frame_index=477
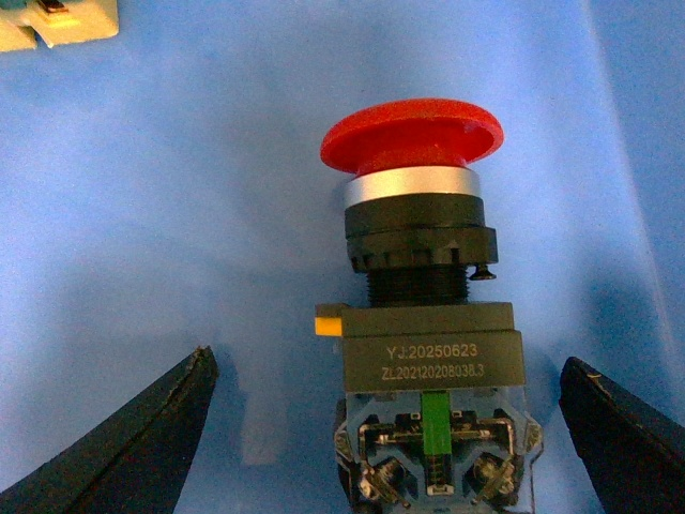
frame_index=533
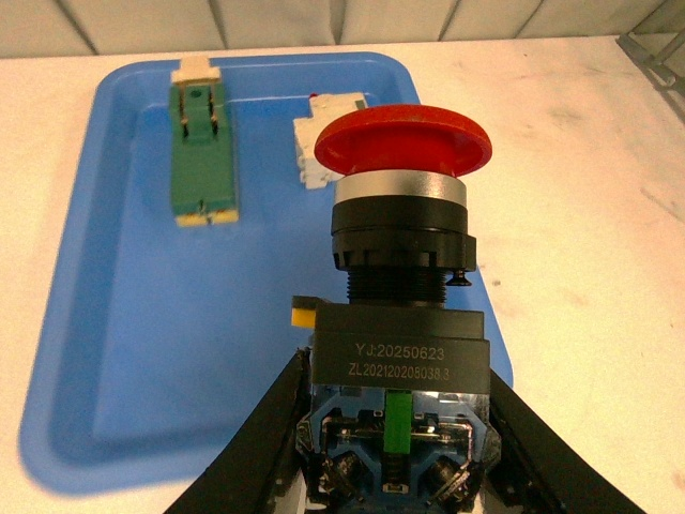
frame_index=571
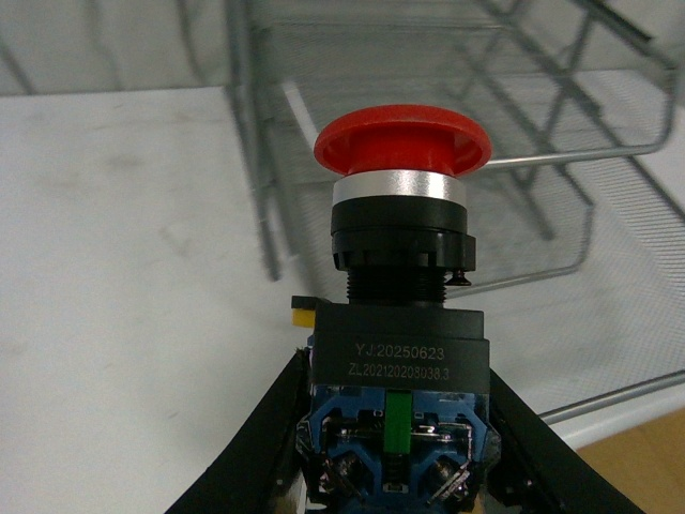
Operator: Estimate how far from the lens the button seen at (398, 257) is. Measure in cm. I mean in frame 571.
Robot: I'd estimate 7.4 cm.
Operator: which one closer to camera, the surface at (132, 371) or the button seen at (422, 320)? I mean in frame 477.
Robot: The button seen at (422, 320) is the nearer one.
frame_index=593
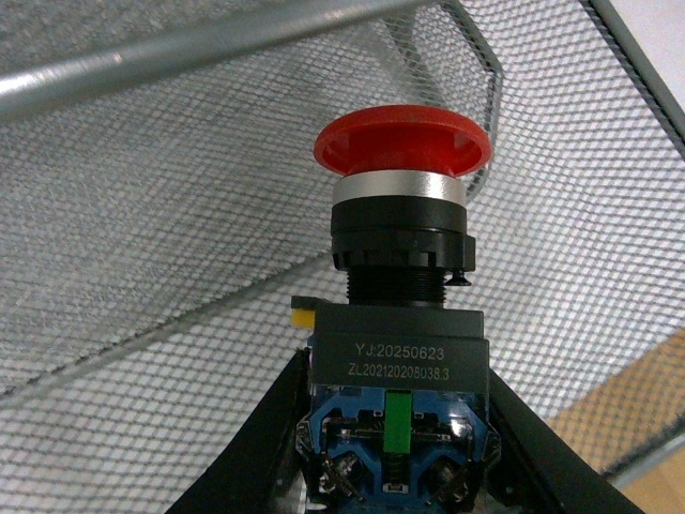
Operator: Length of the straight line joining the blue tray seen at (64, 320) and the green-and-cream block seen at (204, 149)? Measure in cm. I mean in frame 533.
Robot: roughly 14.4 cm
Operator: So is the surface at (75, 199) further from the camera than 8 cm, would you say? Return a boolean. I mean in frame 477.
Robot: true
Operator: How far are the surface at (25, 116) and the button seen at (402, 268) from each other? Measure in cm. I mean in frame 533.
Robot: It comes to 41.0 cm.
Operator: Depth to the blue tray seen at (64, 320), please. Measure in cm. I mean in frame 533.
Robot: I'd estimate 23.4 cm.
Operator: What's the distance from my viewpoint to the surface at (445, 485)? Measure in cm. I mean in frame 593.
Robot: The surface at (445, 485) sits about 7.3 cm away.
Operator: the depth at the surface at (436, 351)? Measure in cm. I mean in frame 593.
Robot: The camera is 7.6 cm from the surface at (436, 351).
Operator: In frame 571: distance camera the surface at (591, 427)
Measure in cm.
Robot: Its depth is about 30.3 cm.
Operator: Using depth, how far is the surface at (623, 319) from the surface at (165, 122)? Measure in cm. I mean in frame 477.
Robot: Roughly 13.2 cm in a straight line.
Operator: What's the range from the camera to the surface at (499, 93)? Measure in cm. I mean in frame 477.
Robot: Around 11.9 cm.
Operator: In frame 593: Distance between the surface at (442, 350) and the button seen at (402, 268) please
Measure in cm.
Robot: ~1.6 cm
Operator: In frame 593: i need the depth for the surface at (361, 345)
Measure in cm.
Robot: That's 7.6 cm.
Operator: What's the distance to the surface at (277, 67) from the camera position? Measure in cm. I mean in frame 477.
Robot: I'd say 12.1 cm.
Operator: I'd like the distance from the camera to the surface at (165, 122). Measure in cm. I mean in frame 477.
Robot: 11.8 cm from the camera.
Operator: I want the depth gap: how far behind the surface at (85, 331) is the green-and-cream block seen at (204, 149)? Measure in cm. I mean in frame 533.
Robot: by 5.9 cm
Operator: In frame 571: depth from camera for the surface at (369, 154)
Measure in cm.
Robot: Estimated at 7.7 cm.
